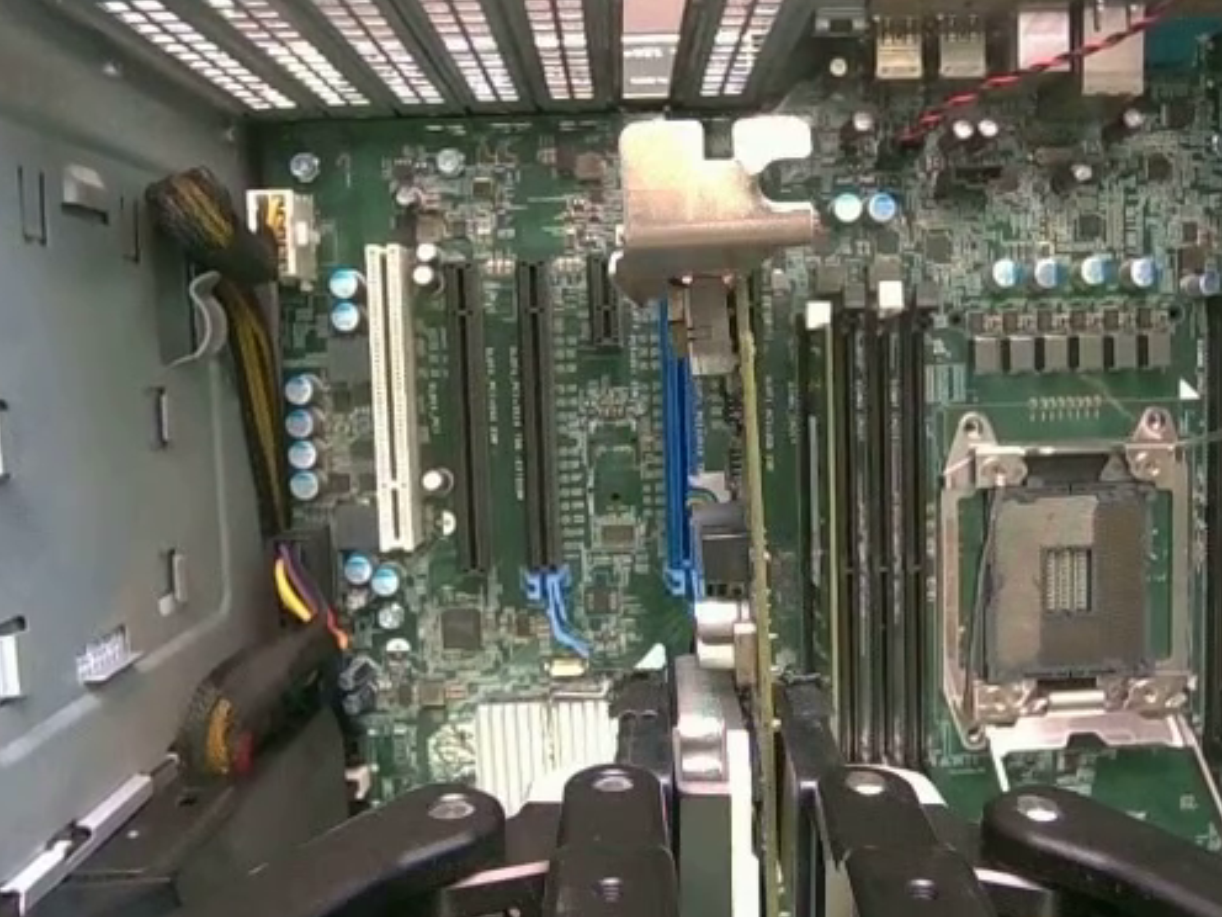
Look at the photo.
Query: Tell me if the CPU socket would slide into a 20 centimetres opening without touching the sides.
Result: Yep.
Query: What's the depth of the motherboard in this frame? No need to be exact.
Result: ~29 centimetres.
Query: Guess how far the CPU socket is from the lens. No need to be exact.
Result: ~29 centimetres.
